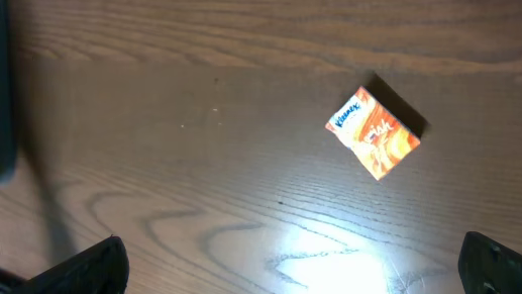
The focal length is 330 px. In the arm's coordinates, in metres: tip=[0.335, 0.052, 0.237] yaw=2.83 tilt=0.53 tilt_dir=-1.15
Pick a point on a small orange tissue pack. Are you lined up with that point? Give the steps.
Small orange tissue pack: pixel (366, 126)
Going straight down, the gripper lands at: (376, 173)
Error right in the picture: about -0.010 m
Error up in the picture: about 0.041 m
Picture right, in the arm's axes = (cos(yaw), sin(yaw)) = (cos(2.83), sin(2.83)) = (-0.952, 0.307)
Picture up, in the arm's axes = (-sin(yaw), cos(yaw)) = (-0.307, -0.952)
Move = error right * picture right + error up * picture up = -0.010 * (-0.952, 0.307) + 0.041 * (-0.307, -0.952) = (-0.003, -0.042) m
Goal = tip + move = (0.335, 0.052) + (-0.003, -0.042) = (0.332, 0.010) m
Distance to move = sqrt((-0.003)^2 + (-0.042)^2) = 0.042 m
Lined up (within 0.02 m)? 0.042 >= 0.02, so no
